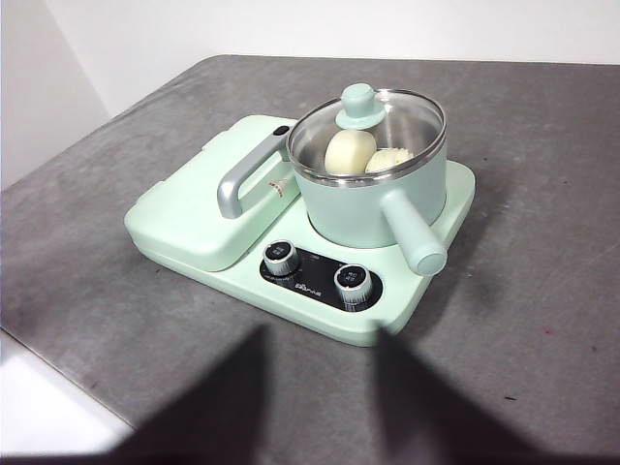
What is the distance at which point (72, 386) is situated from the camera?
18.25 inches

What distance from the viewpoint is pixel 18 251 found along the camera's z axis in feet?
2.202

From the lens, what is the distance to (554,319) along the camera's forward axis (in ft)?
1.309

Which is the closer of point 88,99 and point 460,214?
point 460,214

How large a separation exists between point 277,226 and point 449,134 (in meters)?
0.320

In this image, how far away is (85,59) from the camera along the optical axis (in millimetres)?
1504

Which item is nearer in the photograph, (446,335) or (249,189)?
(446,335)

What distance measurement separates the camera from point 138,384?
0.447 metres

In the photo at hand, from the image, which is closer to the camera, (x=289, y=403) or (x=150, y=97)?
(x=289, y=403)

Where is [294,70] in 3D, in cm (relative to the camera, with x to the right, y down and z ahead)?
(-5.0, -35.3, 96.1)

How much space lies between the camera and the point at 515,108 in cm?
66.1

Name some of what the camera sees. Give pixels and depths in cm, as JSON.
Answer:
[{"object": "small steamer", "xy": [368, 199], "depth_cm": 39.3}, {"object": "knob", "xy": [357, 103], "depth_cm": 40.4}, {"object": "griddle cover", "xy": [199, 218], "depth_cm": 48.1}]

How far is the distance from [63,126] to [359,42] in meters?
1.148

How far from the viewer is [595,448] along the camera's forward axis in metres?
0.317

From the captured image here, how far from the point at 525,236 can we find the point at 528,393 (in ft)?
0.598

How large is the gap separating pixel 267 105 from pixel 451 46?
36.2cm

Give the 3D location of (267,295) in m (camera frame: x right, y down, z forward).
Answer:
(-0.048, 0.063, 0.424)

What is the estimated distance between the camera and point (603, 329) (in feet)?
1.250
